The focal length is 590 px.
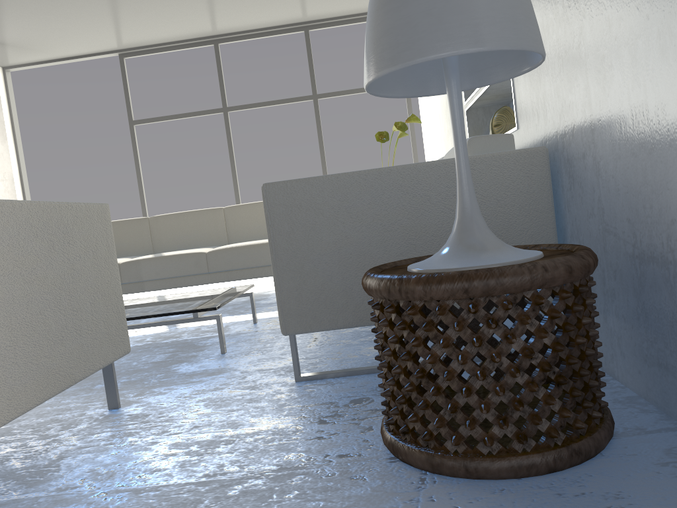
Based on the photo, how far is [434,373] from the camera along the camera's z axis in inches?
54.0

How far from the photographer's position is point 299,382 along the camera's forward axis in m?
1.73

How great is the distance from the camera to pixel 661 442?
3.42 ft

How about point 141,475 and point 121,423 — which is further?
point 121,423

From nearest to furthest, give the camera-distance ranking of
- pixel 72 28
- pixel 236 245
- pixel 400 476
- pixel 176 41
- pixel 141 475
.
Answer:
1. pixel 400 476
2. pixel 141 475
3. pixel 236 245
4. pixel 72 28
5. pixel 176 41

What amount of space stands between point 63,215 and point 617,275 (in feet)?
4.28

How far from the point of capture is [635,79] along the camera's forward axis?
1118 millimetres

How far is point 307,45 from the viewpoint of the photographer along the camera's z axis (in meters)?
6.09

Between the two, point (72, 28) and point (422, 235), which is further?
point (72, 28)

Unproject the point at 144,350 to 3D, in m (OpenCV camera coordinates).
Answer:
(-0.85, 0.42, 2.56)

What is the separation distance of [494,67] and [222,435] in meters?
1.03

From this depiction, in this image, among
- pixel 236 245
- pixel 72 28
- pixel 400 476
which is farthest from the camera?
pixel 72 28

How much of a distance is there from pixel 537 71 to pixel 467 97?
121 centimetres

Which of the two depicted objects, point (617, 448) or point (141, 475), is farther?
point (141, 475)

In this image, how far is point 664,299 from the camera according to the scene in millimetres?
1111

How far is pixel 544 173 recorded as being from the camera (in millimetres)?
1607

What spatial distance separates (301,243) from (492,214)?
54 cm

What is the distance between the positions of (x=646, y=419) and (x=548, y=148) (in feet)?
2.72

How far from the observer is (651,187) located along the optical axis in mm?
1106

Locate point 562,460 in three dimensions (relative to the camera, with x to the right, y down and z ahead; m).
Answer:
(0.37, 0.34, 0.97)

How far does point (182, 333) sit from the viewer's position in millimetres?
2906

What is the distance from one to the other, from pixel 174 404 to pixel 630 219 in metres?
1.27

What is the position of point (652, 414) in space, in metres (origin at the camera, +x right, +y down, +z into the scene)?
(0.63, 0.32, 1.17)
